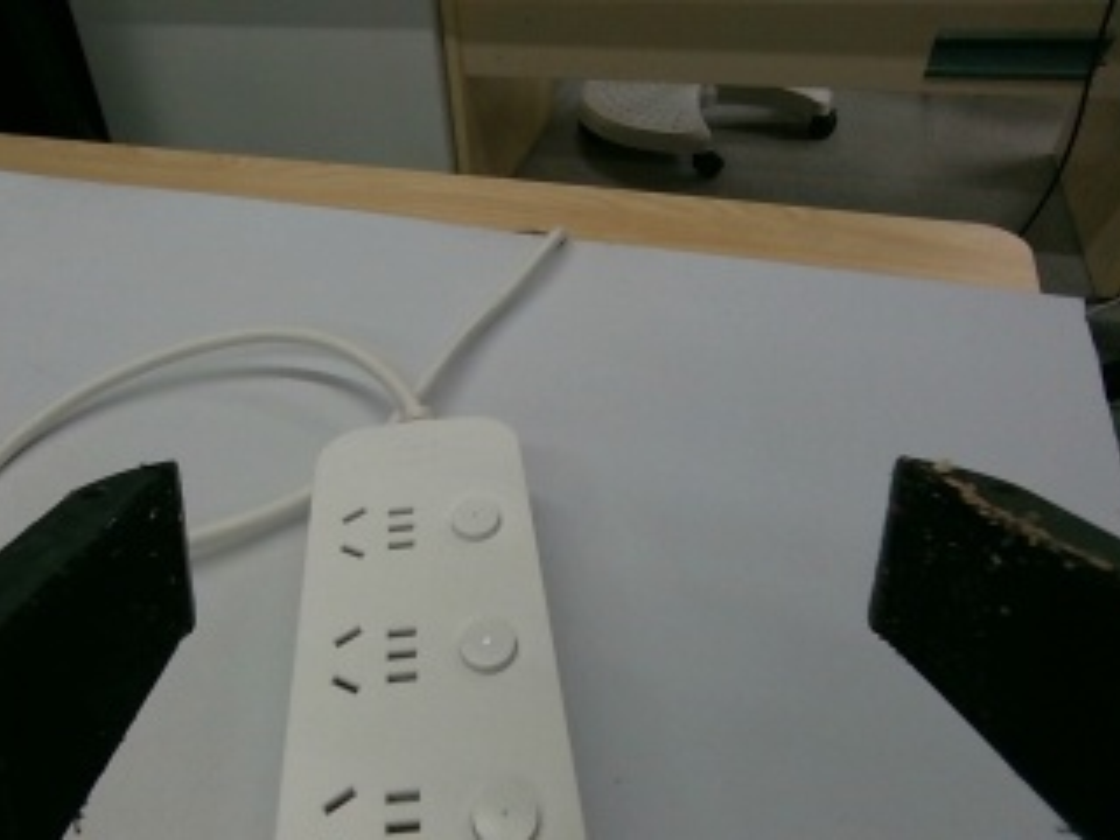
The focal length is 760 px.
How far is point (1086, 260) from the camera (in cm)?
113.3
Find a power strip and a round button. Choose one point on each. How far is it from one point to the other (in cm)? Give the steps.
Power strip: at (425, 740), depth ≈ 17.4 cm
Round button: at (488, 638), depth ≈ 18.8 cm
Offset in the image plane ≈ 2.5 cm
Depth offset = 18.8 - 17.4 = 1.4 cm
Total distance = √(offset in the image plane² + depth offset²) = √(2.5² + 1.4²) = 2.9 cm
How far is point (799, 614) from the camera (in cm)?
21.9
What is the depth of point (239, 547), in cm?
25.9
